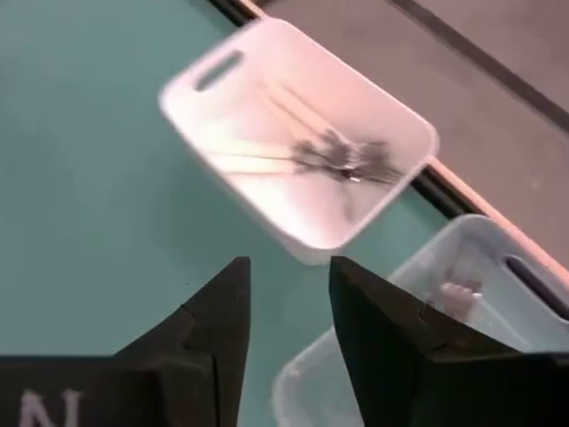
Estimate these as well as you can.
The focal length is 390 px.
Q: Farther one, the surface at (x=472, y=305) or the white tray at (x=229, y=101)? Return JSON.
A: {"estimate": "white tray at (x=229, y=101)"}
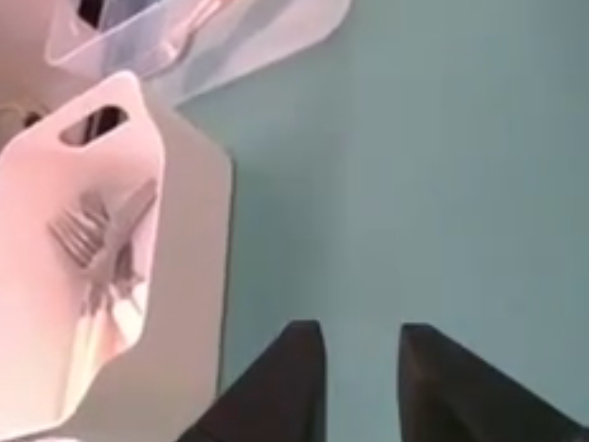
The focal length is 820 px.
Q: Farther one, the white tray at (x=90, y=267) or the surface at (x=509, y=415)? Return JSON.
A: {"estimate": "white tray at (x=90, y=267)"}
